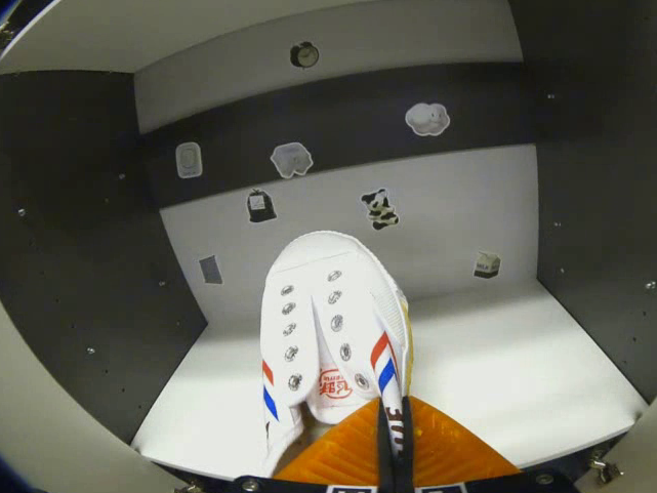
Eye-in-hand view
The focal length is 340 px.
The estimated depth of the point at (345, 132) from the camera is 43.1cm.
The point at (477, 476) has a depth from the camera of 6.7cm.
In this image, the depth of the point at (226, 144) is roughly 44.9cm.
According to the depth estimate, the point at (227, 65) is 39.7cm from the camera.
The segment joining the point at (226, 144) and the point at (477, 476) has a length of 49.6cm.
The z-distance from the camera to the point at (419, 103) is 40.3cm.
